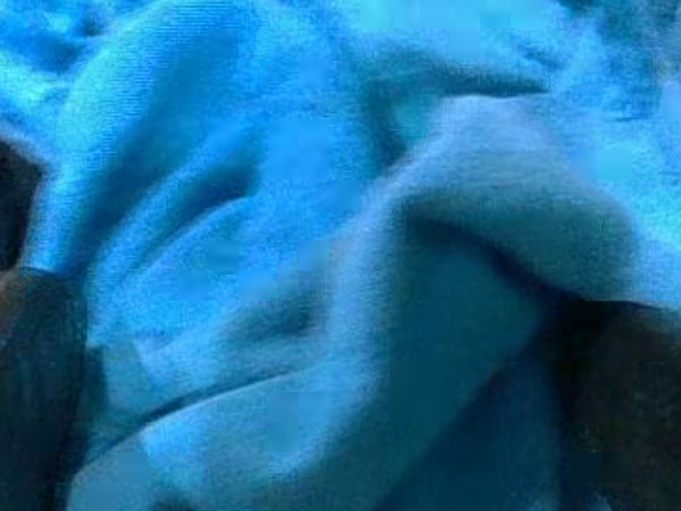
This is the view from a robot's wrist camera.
Tell me the distance from the camera to the point at 449,137. Measure in centimetres.

8.2 cm

How much is the distance from the point at 301,23 to the point at 190,246? Measure in centimetres.

4.0 cm

From this vantage point, how far off is the point at 86,211? Measure in centimetres.

10.7 cm

depth of the point at 48,52
Measure in centimetres.

16.0 cm

Give me the range from the camera to the point at 190,246. Measure in centimetres.

10.0 cm

is the point at 267,366 behind the point at 301,23 depth-wise

no

